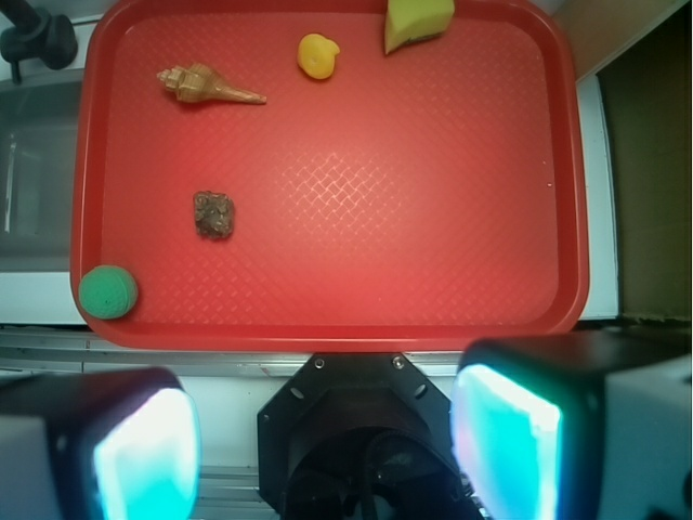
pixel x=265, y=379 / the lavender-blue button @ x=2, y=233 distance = no lavender-blue button visible
